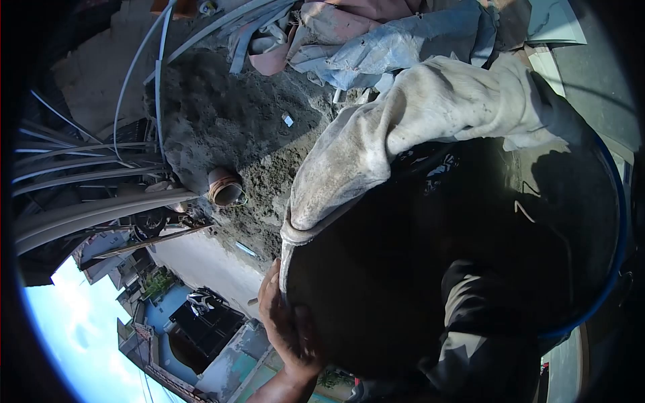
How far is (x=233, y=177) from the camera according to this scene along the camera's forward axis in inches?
68.21

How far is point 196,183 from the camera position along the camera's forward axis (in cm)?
189.1

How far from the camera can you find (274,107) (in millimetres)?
1293

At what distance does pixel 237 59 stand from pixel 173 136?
1.453 m

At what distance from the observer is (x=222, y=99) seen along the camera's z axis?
4.561ft

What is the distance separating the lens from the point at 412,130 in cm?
9.0

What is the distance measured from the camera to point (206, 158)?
1.691m

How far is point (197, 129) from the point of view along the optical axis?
1.518 m

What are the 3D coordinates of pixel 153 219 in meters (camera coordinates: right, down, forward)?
(-2.529, 0.281, 2.147)

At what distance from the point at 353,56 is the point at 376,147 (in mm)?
476

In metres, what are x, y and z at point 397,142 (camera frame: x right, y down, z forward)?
(0.033, -0.028, 0.095)

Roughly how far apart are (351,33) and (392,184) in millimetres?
428

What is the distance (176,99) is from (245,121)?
2.147 ft

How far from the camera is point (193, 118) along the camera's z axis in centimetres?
142.6

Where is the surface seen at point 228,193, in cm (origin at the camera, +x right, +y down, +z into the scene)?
(-94.0, -5.4, 175.2)

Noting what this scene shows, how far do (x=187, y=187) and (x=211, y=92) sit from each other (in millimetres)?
1091

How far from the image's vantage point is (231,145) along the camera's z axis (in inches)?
66.06
